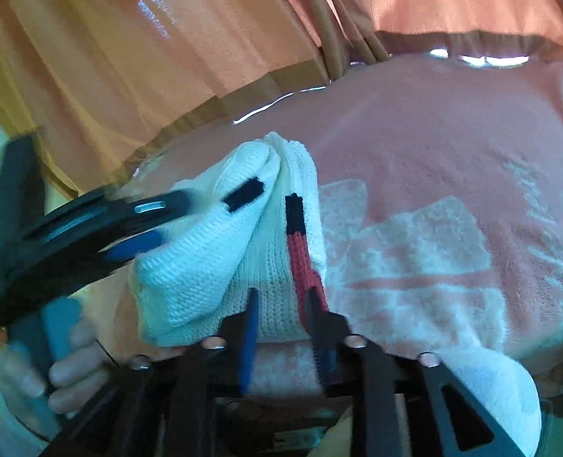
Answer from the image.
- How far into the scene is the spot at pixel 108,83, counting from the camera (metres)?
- approx. 0.483 m
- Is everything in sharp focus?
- No, the dark device at the left edge is blurred.
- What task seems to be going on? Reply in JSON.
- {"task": "folding or handling a piece of fabric"}
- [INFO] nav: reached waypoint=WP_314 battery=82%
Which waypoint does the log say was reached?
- WP_314
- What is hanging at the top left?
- It is an orange-brown curtain.
